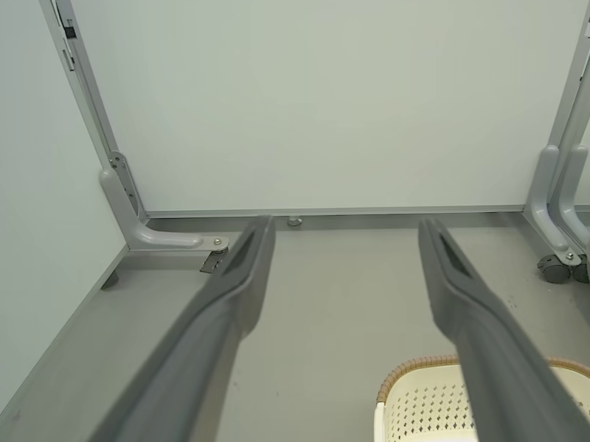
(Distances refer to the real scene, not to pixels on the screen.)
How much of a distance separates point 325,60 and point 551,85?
0.464 m

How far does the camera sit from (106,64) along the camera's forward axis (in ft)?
2.374

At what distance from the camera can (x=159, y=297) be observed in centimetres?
79.8

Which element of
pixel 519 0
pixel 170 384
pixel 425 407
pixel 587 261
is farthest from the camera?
pixel 587 261

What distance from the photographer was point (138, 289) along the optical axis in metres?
0.823

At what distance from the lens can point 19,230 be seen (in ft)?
1.804

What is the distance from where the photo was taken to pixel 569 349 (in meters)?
0.586

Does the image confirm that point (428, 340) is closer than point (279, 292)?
Yes

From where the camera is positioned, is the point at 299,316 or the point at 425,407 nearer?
the point at 425,407

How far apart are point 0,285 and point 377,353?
57.3cm

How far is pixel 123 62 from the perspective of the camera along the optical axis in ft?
2.360

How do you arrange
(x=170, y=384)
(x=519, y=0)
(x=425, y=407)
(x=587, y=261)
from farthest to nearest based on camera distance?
(x=587, y=261), (x=519, y=0), (x=425, y=407), (x=170, y=384)

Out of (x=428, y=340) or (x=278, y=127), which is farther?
(x=278, y=127)

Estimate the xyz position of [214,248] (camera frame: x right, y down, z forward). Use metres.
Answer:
(-0.166, 0.058, 0.799)

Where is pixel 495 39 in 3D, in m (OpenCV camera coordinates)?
(0.382, -0.347, 0.633)

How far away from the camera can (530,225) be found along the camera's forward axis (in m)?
0.869

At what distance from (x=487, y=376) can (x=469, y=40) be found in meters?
0.748

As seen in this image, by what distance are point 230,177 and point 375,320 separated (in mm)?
448

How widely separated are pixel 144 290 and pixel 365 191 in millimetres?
535

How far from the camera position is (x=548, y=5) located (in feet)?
1.941

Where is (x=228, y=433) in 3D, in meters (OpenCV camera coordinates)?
(-0.096, 0.313, 0.550)

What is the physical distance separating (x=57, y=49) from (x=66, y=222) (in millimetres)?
278

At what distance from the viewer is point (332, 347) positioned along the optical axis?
25.77 inches
